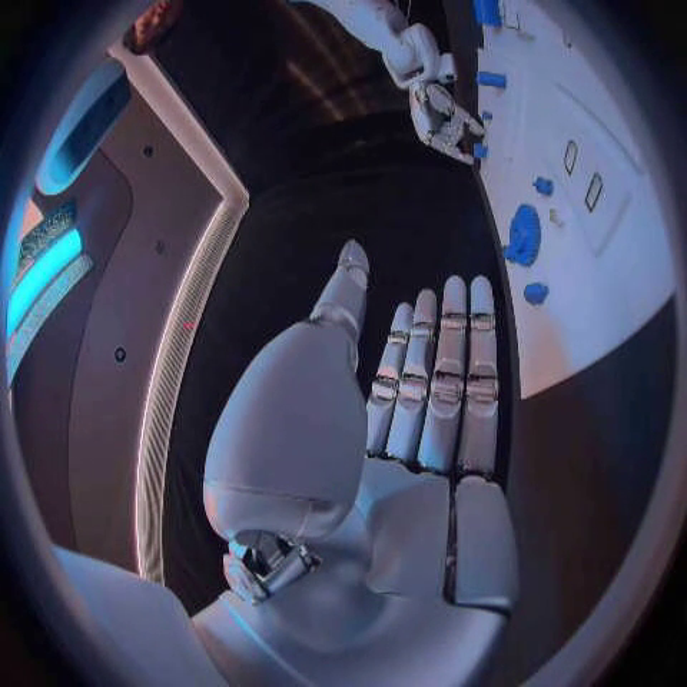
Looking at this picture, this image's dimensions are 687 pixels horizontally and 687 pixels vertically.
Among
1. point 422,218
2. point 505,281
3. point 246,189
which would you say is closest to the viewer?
point 505,281

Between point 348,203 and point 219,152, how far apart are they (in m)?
1.491

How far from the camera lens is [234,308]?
111.2 cm

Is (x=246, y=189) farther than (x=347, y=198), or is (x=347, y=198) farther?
(x=246, y=189)

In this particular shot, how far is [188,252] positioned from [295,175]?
3.422 ft

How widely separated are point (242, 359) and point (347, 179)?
3.635ft

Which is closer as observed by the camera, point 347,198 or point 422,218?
point 422,218

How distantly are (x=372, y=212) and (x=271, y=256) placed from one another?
65.8cm

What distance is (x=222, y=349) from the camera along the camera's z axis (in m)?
1.031

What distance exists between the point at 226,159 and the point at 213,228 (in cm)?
61.5

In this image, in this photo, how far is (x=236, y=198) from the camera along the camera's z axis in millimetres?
1485

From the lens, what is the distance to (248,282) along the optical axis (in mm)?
1139

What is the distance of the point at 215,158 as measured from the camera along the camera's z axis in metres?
1.238

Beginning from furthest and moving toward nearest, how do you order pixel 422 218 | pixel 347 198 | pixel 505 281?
pixel 347 198, pixel 422 218, pixel 505 281

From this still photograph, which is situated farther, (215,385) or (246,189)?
(246,189)

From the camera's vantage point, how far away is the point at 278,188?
4.845ft

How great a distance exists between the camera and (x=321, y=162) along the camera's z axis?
4.144 feet

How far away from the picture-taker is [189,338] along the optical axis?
1.207m

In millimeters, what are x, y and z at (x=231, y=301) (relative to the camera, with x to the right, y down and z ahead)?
(-762, -230, 1152)

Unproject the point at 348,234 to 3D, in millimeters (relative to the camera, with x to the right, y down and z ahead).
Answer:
(20, -450, 922)

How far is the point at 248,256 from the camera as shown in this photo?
1.247m

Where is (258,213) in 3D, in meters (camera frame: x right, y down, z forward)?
(-0.756, -0.915, 1.447)

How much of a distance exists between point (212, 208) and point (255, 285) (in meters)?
0.948
